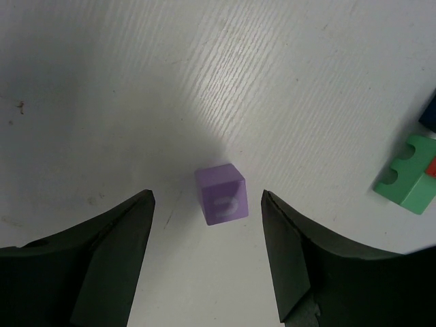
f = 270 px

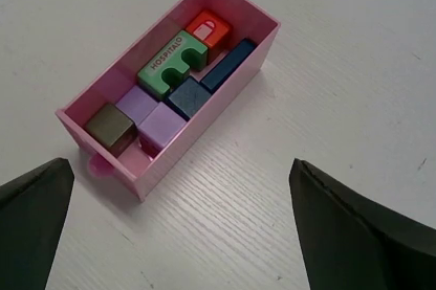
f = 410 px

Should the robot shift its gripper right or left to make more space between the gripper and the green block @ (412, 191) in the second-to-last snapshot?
left
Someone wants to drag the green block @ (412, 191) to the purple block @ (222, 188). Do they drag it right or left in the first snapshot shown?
left
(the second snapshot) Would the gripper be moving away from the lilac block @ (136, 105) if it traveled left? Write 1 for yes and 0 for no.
0
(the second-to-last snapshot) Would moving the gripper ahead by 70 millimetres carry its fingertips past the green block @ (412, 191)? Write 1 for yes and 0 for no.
1
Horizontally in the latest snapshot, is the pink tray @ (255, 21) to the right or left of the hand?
right
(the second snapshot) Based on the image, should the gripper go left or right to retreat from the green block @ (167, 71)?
right
